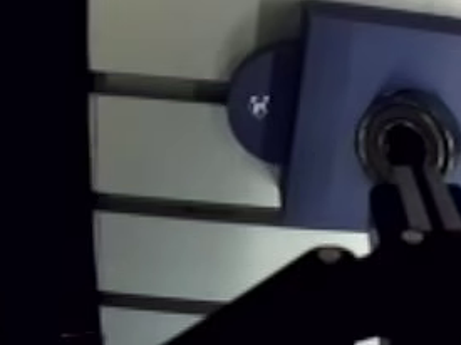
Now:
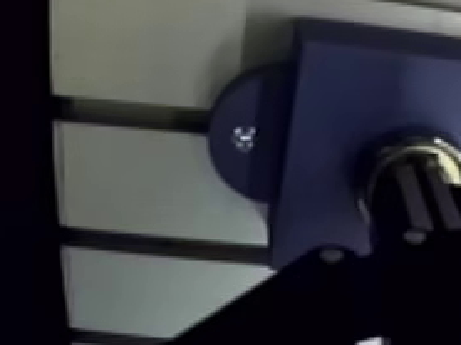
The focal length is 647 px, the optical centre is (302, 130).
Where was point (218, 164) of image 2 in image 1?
[236, 131]
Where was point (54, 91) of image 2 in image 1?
[90, 66]
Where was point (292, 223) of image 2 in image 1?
[302, 187]
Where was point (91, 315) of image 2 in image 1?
[119, 279]
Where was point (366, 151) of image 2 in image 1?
[367, 114]
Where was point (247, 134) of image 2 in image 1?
[261, 103]
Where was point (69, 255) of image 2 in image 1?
[100, 219]
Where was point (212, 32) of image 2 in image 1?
[231, 14]
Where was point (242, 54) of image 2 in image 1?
[256, 32]
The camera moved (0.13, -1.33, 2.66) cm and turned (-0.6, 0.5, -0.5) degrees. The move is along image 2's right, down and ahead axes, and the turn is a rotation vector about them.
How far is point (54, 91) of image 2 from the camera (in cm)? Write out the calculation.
Same point in image 1: (90, 66)
Lens distortion: too large to triangulate
Estimated depth ≈ 19.2 cm
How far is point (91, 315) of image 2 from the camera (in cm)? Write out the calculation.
Same point in image 1: (119, 279)
Lens distortion: too large to triangulate
Estimated depth ≈ 23.3 cm
